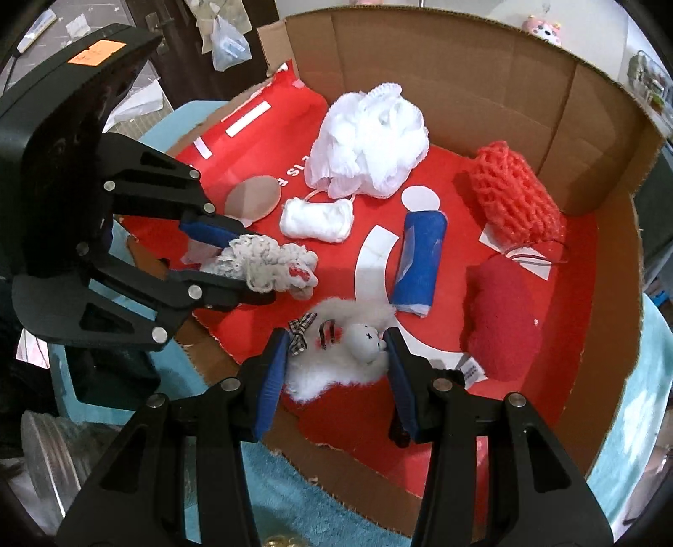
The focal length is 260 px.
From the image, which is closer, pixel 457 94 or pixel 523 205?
pixel 523 205

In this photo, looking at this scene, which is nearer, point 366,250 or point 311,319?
point 311,319

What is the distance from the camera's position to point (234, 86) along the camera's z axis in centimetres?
112.1

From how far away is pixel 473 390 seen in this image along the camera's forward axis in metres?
0.12

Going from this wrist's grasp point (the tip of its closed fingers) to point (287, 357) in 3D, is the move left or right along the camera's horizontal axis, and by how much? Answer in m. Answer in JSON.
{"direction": "left", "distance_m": 0.022}

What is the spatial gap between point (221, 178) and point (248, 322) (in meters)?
0.15

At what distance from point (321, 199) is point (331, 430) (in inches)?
6.52

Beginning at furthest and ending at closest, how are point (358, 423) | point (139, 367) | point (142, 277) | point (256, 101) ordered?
point (256, 101), point (139, 367), point (358, 423), point (142, 277)

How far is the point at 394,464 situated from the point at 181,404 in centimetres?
11.3

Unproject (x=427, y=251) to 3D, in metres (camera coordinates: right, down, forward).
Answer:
(0.058, -0.010, 0.153)

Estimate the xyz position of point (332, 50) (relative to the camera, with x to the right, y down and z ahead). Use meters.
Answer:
(-0.001, -0.218, 0.192)

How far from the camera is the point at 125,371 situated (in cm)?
13.0

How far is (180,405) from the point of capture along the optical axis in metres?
0.06

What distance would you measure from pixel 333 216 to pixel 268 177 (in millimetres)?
97

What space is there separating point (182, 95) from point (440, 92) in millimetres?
1332

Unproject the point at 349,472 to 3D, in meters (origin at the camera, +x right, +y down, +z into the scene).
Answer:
(0.008, 0.100, 0.098)

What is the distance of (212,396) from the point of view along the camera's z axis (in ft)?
0.22

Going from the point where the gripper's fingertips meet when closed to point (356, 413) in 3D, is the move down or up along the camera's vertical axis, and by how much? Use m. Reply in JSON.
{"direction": "down", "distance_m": 0.044}

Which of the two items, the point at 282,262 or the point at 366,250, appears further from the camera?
the point at 366,250

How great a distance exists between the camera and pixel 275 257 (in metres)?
0.14

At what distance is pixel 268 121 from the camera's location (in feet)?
0.79

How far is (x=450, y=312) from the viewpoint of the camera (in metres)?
0.15

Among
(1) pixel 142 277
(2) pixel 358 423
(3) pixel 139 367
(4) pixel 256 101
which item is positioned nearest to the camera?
(1) pixel 142 277

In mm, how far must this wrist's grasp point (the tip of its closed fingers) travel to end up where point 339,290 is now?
43

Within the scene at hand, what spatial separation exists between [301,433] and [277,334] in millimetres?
57

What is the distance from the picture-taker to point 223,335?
153mm

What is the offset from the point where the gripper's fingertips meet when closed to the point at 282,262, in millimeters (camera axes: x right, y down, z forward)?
(-29, -40, 11)
